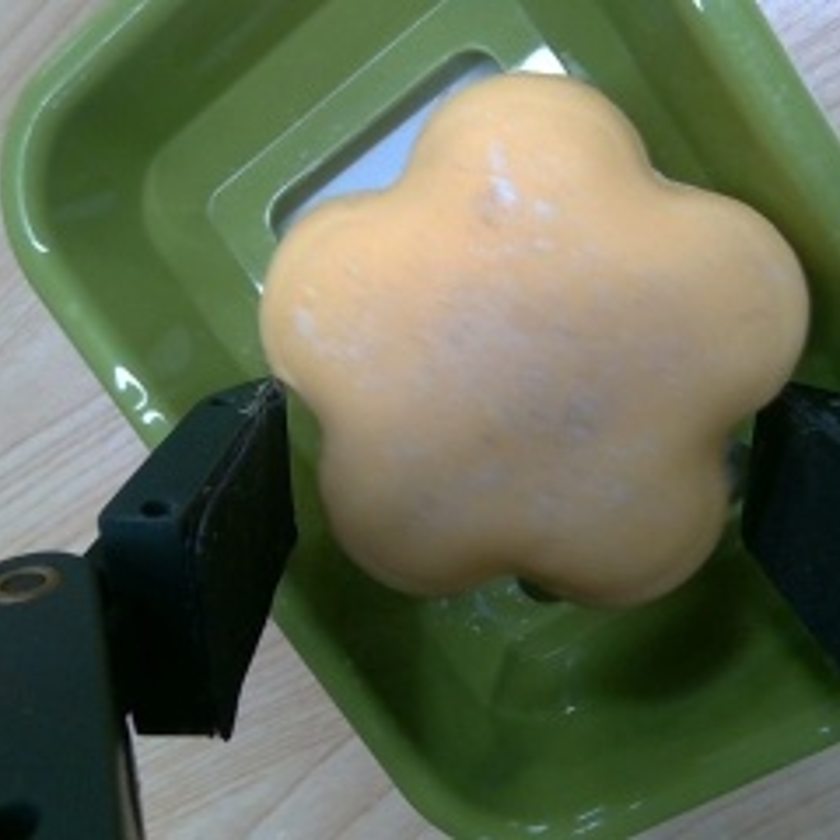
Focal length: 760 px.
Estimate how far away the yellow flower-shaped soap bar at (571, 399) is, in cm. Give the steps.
Physical size ~ 5.1 cm
Opposite edges: (322, 208), (721, 514)
Size in pixels = sqrt((721 - 322)**2 + (514 - 208)**2) = 503 px
Depth = focal length * physical size / size in pixels = 760 * 5.1 / 503 = 7.7 cm
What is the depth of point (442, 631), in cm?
12.9
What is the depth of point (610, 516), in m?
0.07
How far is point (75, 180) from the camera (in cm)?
10.1
